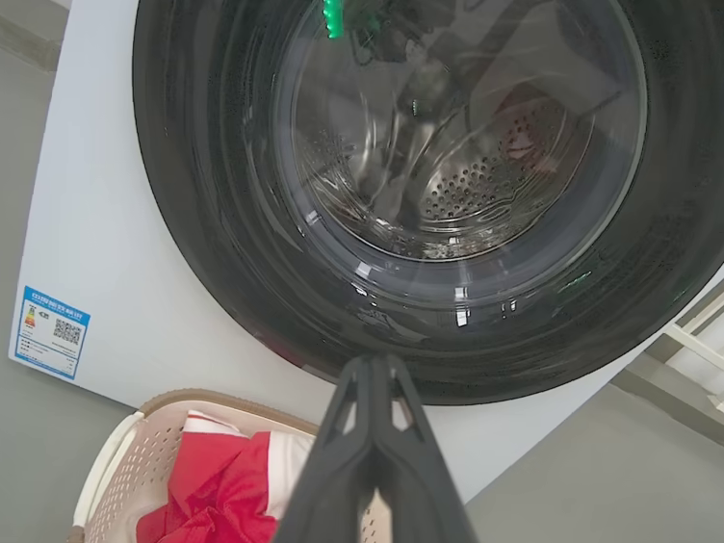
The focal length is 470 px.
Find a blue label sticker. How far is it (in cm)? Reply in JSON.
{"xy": [52, 322], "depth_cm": 44.1}
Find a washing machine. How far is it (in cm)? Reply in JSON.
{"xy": [437, 156], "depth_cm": 39.3}
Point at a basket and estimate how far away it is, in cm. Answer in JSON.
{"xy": [129, 476], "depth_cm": 38.9}
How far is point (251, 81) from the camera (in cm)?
31.9
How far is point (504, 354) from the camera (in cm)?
41.4
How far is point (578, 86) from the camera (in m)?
0.347
